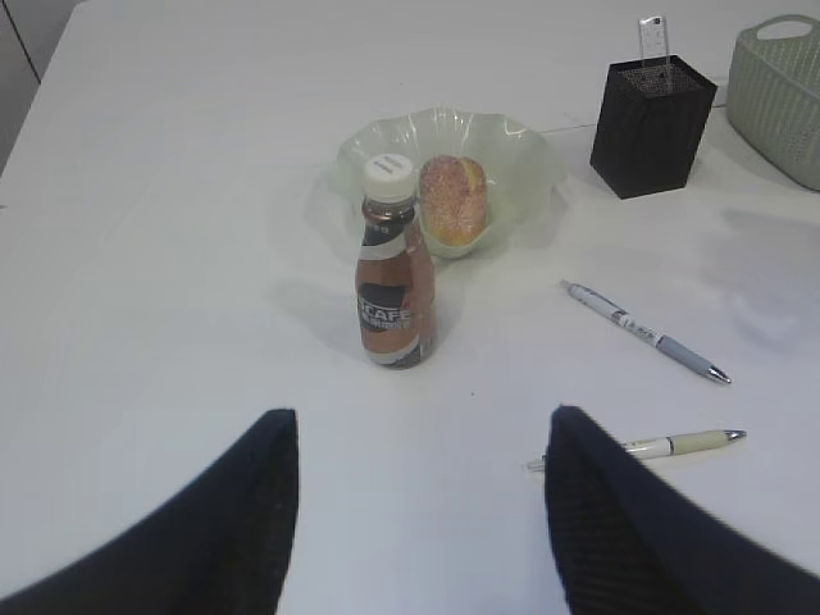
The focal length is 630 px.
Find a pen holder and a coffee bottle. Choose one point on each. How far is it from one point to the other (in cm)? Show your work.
Pen holder: at (656, 105), depth ≈ 56.4 cm
Coffee bottle: at (393, 272), depth ≈ 41.7 cm
Difference across the image ≈ 27.5 cm
Depth difference = 56.4 − 41.7 = 14.7 cm
Straight-line distance = √(difference across the image² + depth difference²) = √(27.5² + 14.7²) = 31.2 cm
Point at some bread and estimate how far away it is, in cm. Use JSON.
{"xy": [454, 182], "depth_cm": 55.4}
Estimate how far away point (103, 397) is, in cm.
47.3
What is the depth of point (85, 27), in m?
1.002
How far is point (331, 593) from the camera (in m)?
0.366
